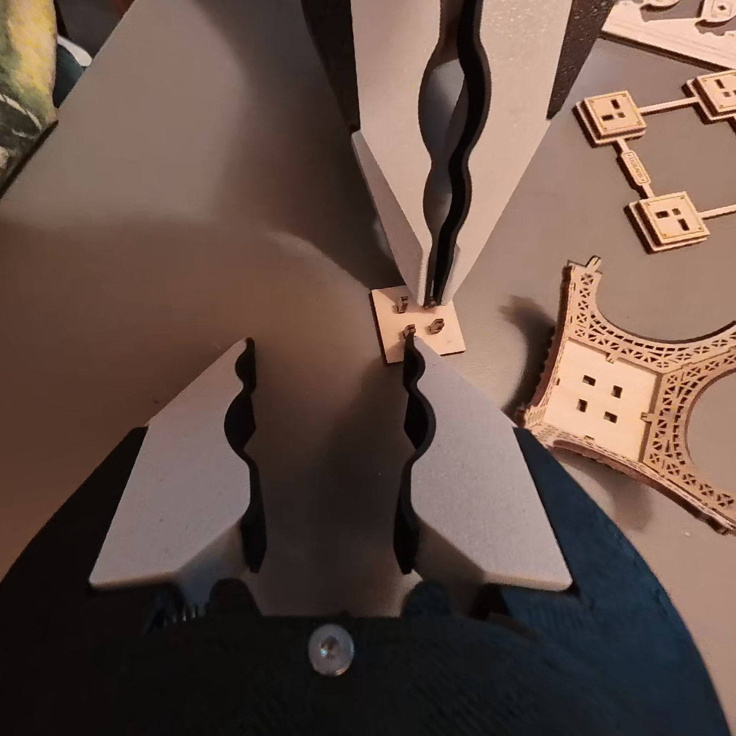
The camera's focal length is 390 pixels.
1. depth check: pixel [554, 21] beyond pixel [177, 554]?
Yes.
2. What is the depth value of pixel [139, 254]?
15.9 centimetres.
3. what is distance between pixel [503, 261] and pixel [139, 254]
15.6 centimetres.
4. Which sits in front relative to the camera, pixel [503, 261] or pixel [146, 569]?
Pixel [146, 569].
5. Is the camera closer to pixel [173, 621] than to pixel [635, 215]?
Yes.
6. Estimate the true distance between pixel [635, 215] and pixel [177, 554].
21.5 centimetres.
